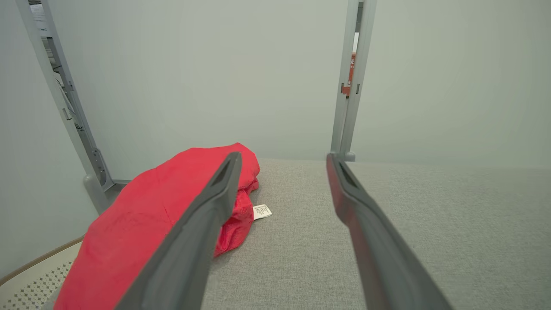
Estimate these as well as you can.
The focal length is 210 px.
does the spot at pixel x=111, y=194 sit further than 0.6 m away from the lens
Yes.

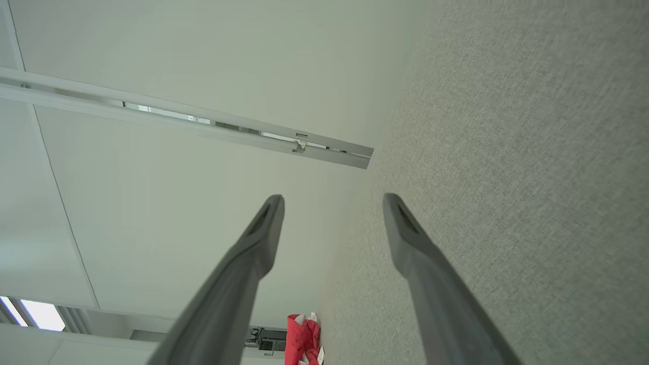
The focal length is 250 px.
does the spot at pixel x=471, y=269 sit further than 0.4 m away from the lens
No.

